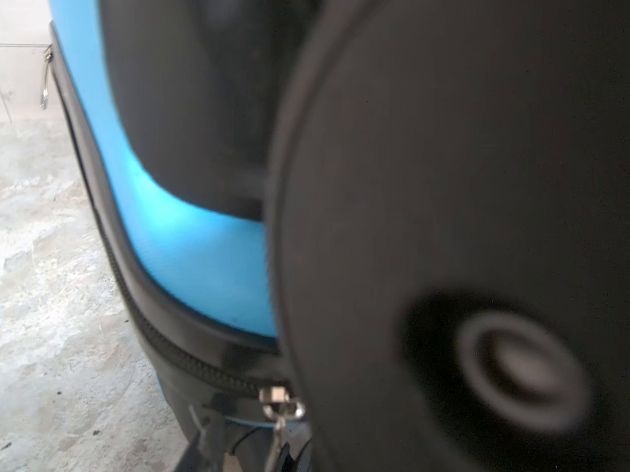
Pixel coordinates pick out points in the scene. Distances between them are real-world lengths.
I'd like to know the distance between pixel (16,218) and pixel (109,441).
About 20.4 cm
Between pixel (66,279) and pixel (48,131), what's the distance?
About 24.5 cm
Work out which of pixel (48,131) and pixel (71,408) is closer to the camera.
Pixel (71,408)
